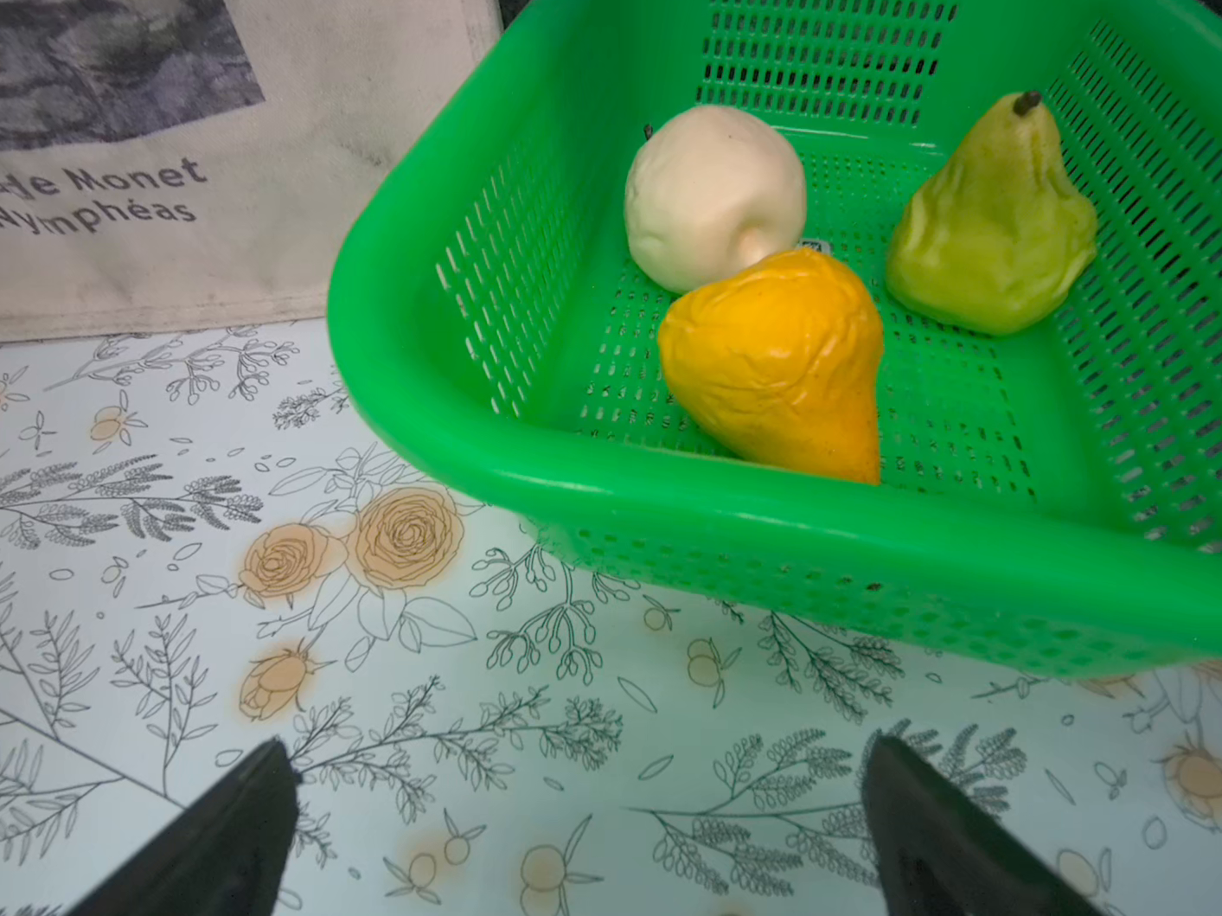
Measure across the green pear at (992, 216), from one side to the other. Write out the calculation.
Physical size ≈ 6.5 cm
Edge pixels: (940, 171), (1071, 285)
Apparent size = sqrt((1071 - 940)^2 + (285 - 171)^2) = 174 px
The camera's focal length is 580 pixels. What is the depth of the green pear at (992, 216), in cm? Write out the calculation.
Distance = focal length * physical size / apparent size = 580 * 6.5 / 174 = 21.7 cm
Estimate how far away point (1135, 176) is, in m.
0.233
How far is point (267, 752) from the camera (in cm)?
8.9
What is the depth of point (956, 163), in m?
0.224
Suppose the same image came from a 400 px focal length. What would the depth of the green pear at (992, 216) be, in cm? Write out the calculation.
Distance = focal length * physical size / apparent size = 400 * 6.5 / 174 = 14.9 cm
